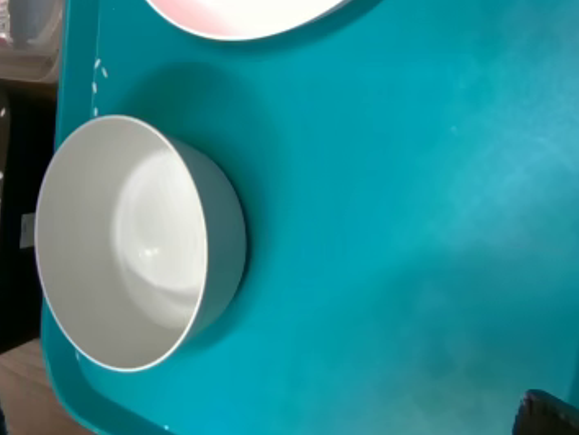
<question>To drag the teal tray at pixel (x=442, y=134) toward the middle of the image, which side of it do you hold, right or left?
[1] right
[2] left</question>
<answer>[2]</answer>
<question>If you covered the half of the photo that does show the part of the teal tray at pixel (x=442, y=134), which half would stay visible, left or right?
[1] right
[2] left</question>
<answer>[2]</answer>
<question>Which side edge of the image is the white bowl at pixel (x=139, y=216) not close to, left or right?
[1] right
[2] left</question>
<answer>[1]</answer>
